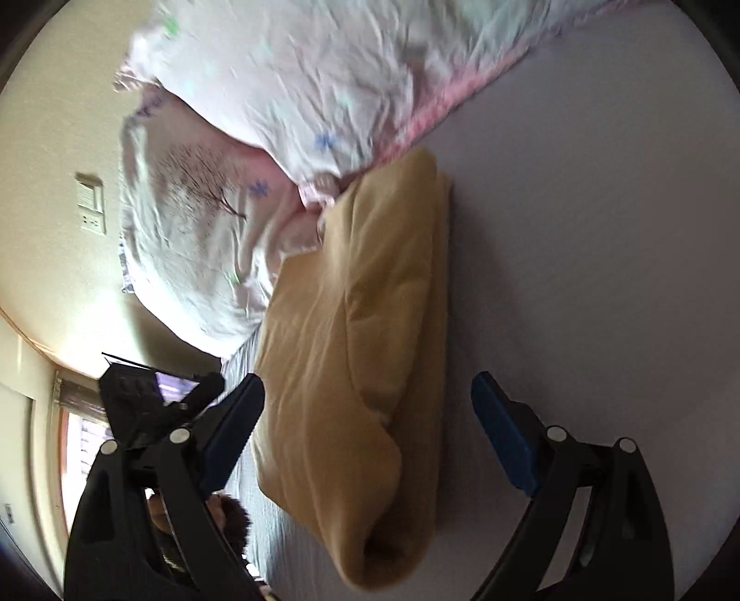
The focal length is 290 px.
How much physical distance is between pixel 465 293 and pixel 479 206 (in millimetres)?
56

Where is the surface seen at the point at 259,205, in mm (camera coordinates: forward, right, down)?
(306, -129, -116)

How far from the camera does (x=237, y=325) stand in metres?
0.455

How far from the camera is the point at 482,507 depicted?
103 millimetres

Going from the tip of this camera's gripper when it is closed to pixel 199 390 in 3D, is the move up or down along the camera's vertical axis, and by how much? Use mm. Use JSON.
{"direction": "down", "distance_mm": 29}

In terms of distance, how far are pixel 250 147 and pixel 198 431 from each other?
316mm

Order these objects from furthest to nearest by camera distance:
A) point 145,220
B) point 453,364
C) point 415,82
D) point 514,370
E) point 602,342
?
point 145,220 → point 415,82 → point 453,364 → point 514,370 → point 602,342

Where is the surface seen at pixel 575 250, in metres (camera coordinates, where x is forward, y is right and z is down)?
(0.104, 0.095, -0.024)

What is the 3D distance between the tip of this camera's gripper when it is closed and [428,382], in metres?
0.029

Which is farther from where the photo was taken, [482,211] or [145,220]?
[145,220]

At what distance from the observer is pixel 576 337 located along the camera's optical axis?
0.096 m

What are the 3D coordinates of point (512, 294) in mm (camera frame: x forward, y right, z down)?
(129, 71, -4)

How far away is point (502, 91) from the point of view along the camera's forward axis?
0.514ft

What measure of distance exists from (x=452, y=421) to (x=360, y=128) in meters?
0.228

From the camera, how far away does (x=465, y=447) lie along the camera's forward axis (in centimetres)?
12.4

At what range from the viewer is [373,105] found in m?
0.188

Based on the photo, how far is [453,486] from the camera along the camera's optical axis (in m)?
0.121

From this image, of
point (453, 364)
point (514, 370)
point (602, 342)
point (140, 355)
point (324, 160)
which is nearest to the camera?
point (602, 342)

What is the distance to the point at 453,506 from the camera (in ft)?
0.379

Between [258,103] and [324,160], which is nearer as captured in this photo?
[258,103]

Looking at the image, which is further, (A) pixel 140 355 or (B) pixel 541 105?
(A) pixel 140 355

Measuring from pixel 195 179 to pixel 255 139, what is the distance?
110 millimetres

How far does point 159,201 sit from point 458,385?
384mm

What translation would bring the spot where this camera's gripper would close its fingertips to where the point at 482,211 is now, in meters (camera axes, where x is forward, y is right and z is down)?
(0.027, 0.067, -0.092)

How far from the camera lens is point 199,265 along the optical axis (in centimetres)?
35.1

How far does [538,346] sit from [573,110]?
0.142m

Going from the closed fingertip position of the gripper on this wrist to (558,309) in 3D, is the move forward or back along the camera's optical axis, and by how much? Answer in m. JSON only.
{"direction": "back", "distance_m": 0.023}
